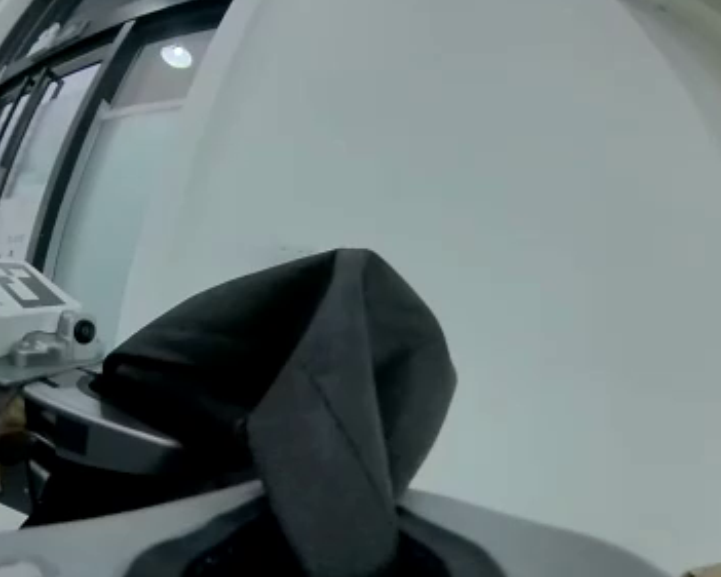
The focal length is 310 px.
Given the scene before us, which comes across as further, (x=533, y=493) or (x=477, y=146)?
(x=477, y=146)

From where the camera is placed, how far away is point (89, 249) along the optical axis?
970 millimetres

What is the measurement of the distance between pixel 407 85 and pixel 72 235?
54.16 inches

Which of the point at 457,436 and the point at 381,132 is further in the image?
the point at 381,132

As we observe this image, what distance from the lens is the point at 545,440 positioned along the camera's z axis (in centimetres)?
47.1

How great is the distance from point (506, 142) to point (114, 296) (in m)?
1.261

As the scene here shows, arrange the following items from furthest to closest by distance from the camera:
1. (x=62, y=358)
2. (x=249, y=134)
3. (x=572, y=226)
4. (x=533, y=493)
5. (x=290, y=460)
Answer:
(x=249, y=134), (x=572, y=226), (x=533, y=493), (x=62, y=358), (x=290, y=460)

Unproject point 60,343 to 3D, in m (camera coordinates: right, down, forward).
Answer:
(-0.200, 0.032, 0.149)

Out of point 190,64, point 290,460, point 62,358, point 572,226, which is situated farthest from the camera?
point 190,64

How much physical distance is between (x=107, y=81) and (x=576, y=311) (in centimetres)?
197.5

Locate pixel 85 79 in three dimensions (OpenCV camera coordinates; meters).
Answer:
(-1.443, -1.228, 1.165)

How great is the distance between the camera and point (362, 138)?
1.982 ft

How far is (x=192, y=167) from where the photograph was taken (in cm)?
61.0

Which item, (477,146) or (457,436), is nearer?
(457,436)

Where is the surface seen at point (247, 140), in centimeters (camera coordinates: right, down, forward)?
(-23.5, -32.7, 62.1)

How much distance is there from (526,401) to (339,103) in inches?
26.69

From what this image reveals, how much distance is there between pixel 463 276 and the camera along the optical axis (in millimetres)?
540

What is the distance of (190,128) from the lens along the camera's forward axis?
0.625m

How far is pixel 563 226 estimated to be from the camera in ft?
1.807

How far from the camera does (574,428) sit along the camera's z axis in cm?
47.4

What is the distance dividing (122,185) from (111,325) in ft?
1.870

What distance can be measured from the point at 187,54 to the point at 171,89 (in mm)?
230

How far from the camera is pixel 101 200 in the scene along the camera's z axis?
101.0cm
